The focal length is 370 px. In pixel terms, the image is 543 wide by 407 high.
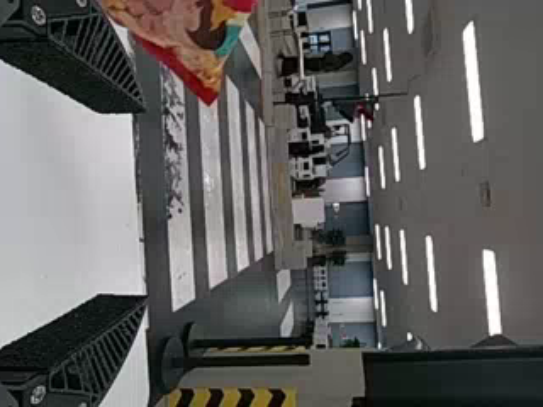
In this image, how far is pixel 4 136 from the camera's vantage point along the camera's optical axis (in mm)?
393

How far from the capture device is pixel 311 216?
895.8 cm

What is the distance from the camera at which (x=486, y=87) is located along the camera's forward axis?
3639 millimetres

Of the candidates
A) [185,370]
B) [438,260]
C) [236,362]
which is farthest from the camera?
[438,260]

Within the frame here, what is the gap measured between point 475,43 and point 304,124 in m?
5.531

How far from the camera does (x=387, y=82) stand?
864.1 centimetres

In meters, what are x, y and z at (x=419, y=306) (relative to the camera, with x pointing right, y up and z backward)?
(2.830, -1.960, -6.968)

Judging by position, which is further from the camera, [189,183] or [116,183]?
[189,183]

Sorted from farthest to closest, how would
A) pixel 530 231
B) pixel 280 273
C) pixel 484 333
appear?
pixel 280 273, pixel 484 333, pixel 530 231

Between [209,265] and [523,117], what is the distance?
114.49 inches

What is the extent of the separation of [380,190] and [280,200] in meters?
4.762

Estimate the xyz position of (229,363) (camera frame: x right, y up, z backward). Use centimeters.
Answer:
(-24.9, -96.5, -221.7)

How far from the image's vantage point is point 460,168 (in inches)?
176.52

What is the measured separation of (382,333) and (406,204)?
20.679ft

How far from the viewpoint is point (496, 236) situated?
11.825 feet

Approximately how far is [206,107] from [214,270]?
1490mm

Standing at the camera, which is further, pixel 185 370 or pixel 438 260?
pixel 438 260

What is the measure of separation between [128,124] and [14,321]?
0.358 metres

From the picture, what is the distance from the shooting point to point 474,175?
13.317ft

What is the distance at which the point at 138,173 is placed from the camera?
211.8cm

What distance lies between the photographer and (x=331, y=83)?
13.594 m

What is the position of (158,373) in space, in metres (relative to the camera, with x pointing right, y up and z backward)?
(-0.666, -1.009, -2.181)

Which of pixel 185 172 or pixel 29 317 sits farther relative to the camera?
pixel 185 172
